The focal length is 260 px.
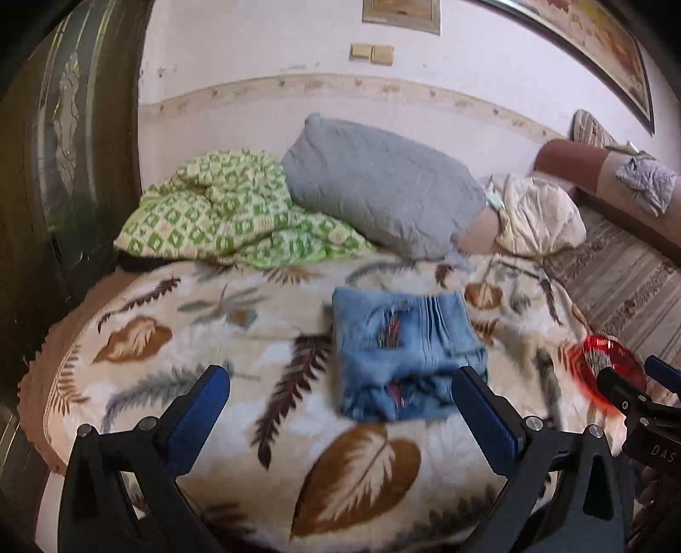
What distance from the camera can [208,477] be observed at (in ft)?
0.64

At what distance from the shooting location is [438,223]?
0.61 m

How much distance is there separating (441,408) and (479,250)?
2.141ft

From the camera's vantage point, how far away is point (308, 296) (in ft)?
1.61

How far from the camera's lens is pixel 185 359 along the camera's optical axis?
318 mm

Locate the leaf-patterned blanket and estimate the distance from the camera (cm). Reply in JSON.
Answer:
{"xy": [170, 340], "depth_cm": 34.2}

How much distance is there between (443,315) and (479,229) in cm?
54.4

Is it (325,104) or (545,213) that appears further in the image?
(325,104)

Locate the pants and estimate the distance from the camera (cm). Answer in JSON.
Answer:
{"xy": [404, 353], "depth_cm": 27.6}

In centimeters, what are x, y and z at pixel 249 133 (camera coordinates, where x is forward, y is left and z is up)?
(85.3, 35.4, 63.1)

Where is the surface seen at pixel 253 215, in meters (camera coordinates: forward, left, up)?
(0.561, 0.194, 0.177)

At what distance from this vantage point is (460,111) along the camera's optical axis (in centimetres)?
78.0

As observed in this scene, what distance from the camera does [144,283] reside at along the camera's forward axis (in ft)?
1.57

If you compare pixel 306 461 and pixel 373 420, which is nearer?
pixel 306 461

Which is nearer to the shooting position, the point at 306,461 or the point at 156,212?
the point at 306,461

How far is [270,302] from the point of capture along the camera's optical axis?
18.21 inches

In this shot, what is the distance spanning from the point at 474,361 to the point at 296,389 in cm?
22.2

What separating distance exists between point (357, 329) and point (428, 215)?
0.43 metres

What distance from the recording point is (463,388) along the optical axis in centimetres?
10.0
